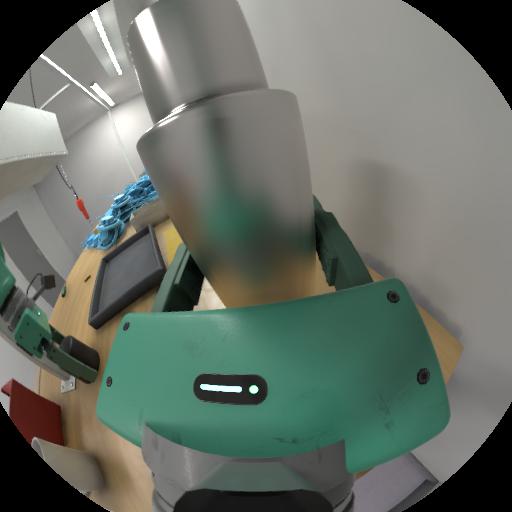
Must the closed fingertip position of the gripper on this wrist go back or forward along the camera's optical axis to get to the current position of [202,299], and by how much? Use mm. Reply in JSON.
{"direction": "forward", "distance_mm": 110}

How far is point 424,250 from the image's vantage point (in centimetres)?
13.9

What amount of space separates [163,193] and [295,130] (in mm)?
54

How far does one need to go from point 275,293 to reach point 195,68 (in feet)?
0.333

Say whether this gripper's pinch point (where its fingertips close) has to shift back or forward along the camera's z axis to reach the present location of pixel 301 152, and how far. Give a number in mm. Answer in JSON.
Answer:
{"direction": "back", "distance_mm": 84}

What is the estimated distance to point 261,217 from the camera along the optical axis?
0.198 ft

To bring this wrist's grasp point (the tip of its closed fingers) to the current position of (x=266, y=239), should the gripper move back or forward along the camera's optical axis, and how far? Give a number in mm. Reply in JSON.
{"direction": "back", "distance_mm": 75}

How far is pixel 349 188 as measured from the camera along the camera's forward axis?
208 mm

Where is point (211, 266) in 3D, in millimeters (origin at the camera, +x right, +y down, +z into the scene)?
(-20, 5, 79)

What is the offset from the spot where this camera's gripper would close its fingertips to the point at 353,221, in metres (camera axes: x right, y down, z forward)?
(0.145, -0.016, 0.091)

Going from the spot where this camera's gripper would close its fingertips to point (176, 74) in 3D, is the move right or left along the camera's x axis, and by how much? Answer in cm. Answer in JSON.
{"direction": "left", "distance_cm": 2.5}

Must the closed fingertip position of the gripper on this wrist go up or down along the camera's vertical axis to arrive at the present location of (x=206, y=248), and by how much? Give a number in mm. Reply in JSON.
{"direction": "down", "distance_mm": 32}

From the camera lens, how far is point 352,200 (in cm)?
21.5

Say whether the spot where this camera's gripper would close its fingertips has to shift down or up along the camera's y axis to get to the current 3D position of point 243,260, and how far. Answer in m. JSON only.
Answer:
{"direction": "down", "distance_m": 0.037}

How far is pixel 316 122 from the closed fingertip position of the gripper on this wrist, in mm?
177

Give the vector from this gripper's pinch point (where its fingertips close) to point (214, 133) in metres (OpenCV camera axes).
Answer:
(-0.011, 0.001, -0.102)

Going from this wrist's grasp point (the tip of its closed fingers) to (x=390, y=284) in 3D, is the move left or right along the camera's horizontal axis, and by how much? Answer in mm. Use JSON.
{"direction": "right", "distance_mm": 41}

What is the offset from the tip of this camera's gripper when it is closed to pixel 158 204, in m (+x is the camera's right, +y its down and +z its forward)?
(-0.320, -0.134, 0.365)

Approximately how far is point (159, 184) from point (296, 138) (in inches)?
2.06

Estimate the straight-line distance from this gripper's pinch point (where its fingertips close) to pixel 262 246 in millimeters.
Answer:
80
